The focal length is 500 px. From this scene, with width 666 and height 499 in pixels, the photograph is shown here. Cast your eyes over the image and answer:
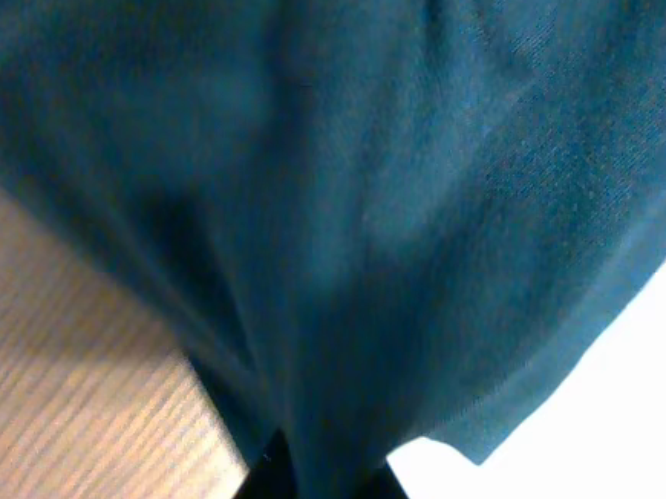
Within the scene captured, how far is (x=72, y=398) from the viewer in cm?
14.6

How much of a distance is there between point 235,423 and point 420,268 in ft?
0.234

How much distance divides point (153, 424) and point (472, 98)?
0.130 metres

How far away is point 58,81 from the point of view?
5.03 inches

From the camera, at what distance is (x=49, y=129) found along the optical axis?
0.422 ft

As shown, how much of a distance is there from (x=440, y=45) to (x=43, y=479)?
171mm

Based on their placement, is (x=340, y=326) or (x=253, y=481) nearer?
(x=253, y=481)

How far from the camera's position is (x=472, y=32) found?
0.128 meters

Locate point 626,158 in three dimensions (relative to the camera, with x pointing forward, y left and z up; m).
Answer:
(0.133, -0.077, 0.024)

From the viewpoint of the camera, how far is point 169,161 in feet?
0.424

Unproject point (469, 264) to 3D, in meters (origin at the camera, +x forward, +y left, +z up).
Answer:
(0.134, -0.036, -0.004)

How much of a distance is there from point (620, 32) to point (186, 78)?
11.4 cm

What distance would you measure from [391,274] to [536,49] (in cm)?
7.0

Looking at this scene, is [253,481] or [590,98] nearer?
[253,481]

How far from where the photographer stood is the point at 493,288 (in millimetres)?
134

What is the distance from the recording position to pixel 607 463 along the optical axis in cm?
14.9

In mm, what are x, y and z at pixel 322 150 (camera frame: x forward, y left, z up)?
(127, 3, 25)

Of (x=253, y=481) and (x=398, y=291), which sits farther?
(x=398, y=291)

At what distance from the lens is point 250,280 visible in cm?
12.9

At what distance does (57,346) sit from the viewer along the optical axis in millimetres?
144

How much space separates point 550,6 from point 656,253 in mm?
72
